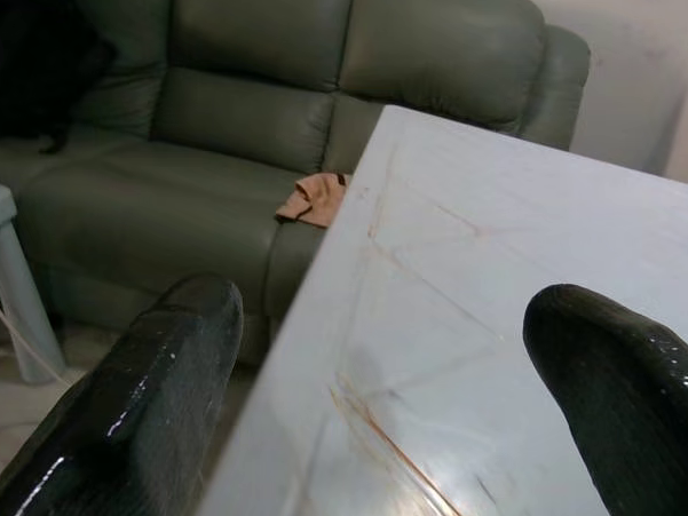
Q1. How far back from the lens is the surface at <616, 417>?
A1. Approx. 7.2cm.

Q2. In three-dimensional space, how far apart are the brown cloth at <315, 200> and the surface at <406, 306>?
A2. Approx. 65.3cm.

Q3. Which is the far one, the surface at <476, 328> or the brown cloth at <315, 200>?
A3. The brown cloth at <315, 200>.

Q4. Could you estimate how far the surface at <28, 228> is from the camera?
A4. Approx. 83.6cm.

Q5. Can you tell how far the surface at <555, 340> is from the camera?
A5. Approx. 9.2cm.

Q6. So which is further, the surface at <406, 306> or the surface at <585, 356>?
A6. The surface at <406, 306>.

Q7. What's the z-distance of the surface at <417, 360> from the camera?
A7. Approx. 25.1cm.

